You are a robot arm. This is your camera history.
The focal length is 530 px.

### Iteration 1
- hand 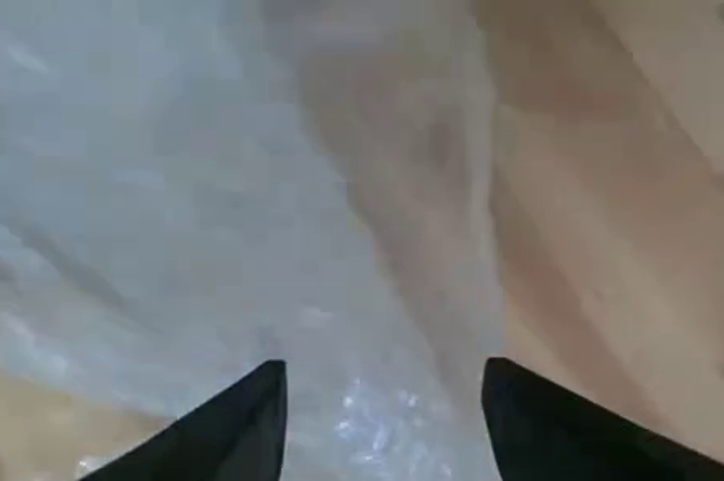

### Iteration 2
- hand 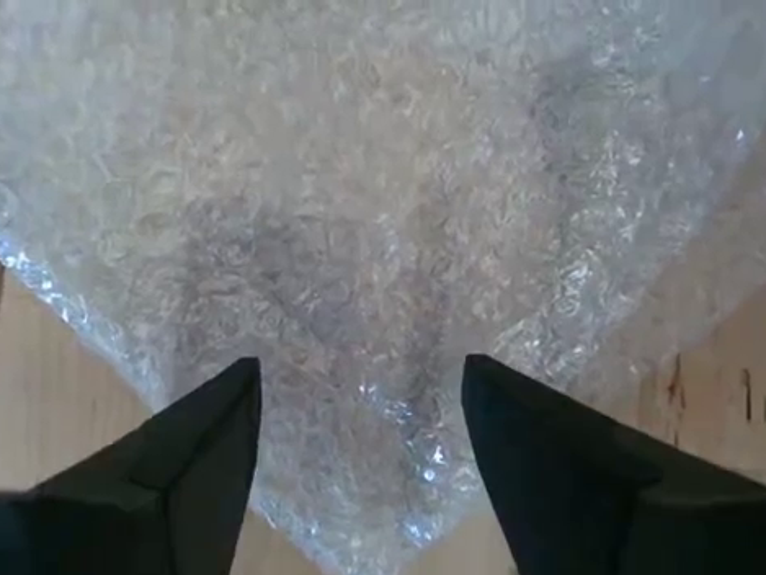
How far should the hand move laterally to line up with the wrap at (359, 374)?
0.1 cm to the left
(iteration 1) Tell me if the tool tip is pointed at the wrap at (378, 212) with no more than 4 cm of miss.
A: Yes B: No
A
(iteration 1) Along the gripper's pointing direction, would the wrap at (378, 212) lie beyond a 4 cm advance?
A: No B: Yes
B
